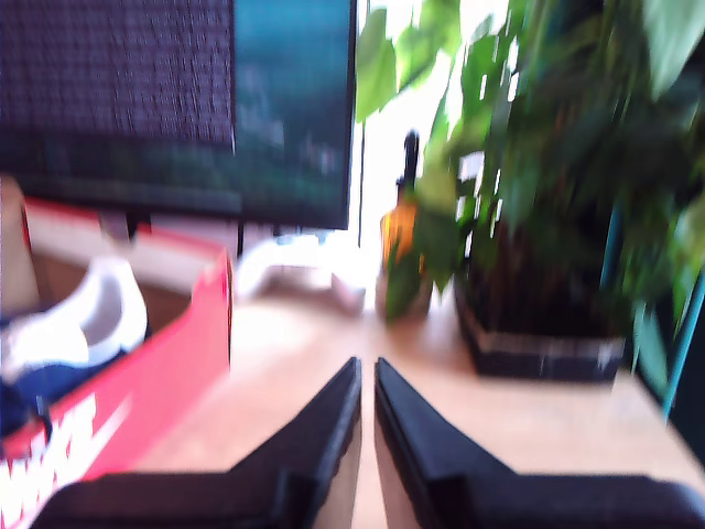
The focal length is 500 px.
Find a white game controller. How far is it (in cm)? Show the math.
Position in the image: (284, 258)
Opposite edges: (242, 259), (367, 276)
Size in pixels = sqrt((367 - 242)^2 + (276 - 259)^2) = 126 px
Physical size: about 14.5 cm
Depth = focal length * physical size / size in pixels = 500 * 14.5 / 126 = 57.5 cm
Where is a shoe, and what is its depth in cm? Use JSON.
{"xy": [55, 347], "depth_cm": 29.8}
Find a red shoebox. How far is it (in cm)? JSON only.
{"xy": [121, 412], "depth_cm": 31.3}
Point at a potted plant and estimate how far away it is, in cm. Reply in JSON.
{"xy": [584, 208], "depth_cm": 40.8}
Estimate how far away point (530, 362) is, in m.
0.42
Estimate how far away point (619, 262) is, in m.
0.49
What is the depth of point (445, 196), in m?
0.40
